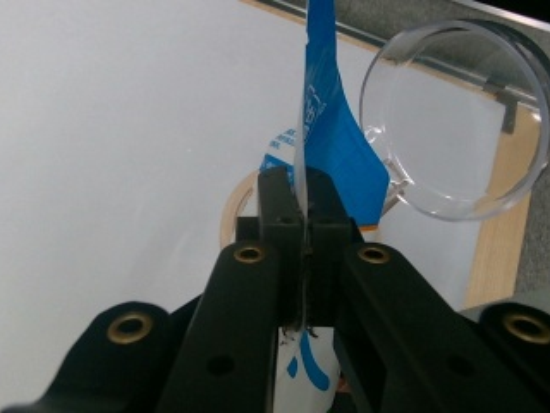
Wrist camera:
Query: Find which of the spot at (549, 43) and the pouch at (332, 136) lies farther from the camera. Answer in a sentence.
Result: It's the spot at (549, 43).
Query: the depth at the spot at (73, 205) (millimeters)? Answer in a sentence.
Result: It's roughly 271 millimeters from the lens.
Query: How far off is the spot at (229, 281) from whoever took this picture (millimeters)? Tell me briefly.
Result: Roughly 69 millimeters.
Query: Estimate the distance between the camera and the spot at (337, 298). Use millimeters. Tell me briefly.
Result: Depth: 87 millimeters.
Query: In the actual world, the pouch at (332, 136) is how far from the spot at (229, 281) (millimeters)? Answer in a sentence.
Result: They're about 82 millimeters apart.
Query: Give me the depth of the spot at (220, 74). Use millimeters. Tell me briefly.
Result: Somewhere near 326 millimeters.
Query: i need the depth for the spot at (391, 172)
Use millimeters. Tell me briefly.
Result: About 181 millimeters from the camera.
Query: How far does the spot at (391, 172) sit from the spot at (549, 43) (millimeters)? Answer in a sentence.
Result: It's about 1471 millimeters.
